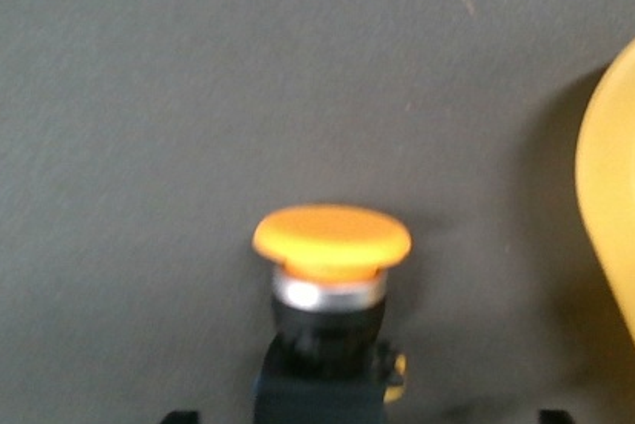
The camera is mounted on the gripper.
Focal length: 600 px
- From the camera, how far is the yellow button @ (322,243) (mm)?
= 144
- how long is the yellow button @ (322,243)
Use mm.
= 40
